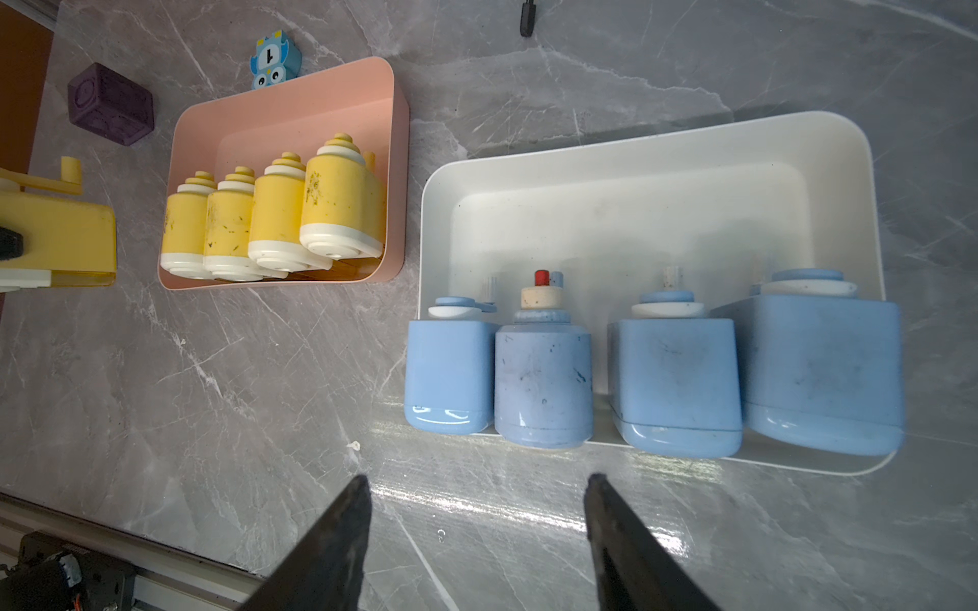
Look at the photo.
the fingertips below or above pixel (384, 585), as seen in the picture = above
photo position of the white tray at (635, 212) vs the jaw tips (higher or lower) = higher
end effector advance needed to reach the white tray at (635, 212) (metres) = 0.194
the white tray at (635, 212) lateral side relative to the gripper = right
